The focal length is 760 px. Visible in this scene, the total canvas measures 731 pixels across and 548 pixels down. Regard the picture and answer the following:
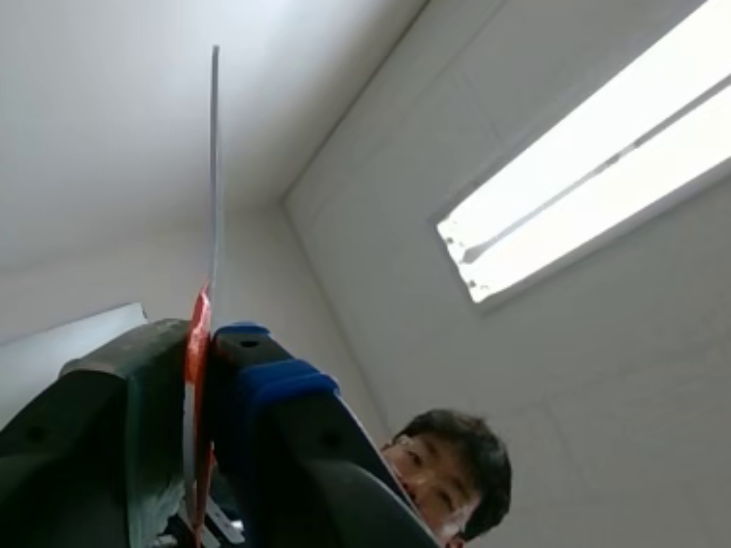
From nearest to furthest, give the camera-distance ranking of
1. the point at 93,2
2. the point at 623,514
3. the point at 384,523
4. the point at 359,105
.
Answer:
the point at 384,523 < the point at 93,2 < the point at 623,514 < the point at 359,105

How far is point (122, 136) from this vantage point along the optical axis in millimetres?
1884

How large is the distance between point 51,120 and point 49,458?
1780 millimetres

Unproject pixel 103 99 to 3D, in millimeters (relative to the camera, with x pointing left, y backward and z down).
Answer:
(600, -1694, -399)

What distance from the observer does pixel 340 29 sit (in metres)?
1.897

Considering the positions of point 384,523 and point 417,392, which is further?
point 417,392

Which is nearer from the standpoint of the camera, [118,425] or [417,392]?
[118,425]

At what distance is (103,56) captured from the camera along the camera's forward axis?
5.133 ft

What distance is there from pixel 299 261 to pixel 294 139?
559 mm

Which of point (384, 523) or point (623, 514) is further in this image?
point (623, 514)

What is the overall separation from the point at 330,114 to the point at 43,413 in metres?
2.273

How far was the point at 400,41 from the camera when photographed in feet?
6.748

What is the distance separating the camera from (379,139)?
2243 millimetres

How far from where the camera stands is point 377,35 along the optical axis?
6.552 ft

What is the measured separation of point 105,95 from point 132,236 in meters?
0.853

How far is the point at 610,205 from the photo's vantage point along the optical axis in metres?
1.682

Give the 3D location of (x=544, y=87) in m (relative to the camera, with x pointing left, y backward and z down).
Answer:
(-0.385, -1.733, -0.403)

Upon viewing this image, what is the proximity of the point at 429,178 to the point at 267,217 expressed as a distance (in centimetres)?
84.1

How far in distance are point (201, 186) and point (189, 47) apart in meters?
0.740

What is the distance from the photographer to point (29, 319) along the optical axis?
2.325 metres

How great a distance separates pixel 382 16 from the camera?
1.931m

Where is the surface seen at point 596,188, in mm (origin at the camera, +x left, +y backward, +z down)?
(-488, -1695, -180)

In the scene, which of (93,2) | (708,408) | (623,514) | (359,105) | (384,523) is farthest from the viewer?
(359,105)
